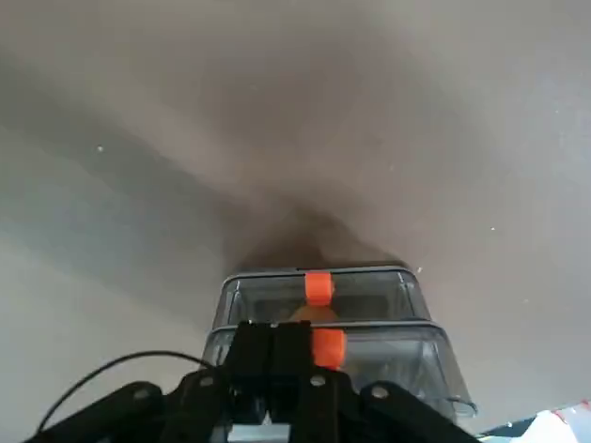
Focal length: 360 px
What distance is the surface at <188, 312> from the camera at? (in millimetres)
274 mm, roughly.

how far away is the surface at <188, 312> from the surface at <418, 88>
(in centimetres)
About 21.7 cm apart.

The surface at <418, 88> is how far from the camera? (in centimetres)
16.7 cm, roughly.

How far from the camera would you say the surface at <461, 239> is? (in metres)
That's 0.222 m.

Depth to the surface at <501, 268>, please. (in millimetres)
It's about 237 mm away.

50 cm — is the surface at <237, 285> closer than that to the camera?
yes

